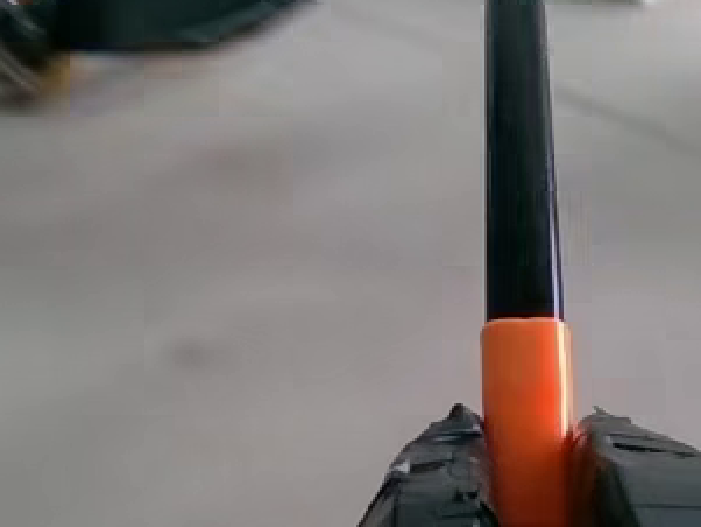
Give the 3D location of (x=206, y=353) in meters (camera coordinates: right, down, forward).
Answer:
(-0.032, 0.020, 0.208)

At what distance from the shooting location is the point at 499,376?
9.5 cm

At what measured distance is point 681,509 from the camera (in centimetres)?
6.9

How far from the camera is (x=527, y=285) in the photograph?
103mm

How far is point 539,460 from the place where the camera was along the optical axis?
89 millimetres

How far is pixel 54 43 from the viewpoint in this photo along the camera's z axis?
240 mm

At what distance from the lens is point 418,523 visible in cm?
7.1

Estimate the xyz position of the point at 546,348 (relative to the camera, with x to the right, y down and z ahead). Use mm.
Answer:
(21, 9, 96)

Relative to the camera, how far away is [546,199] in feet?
0.360

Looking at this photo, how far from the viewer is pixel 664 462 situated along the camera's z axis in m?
0.077

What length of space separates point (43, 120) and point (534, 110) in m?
0.226

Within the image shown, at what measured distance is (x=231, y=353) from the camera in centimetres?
20.8

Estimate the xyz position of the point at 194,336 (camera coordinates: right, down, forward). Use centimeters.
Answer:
(-3.5, 1.7, 21.4)
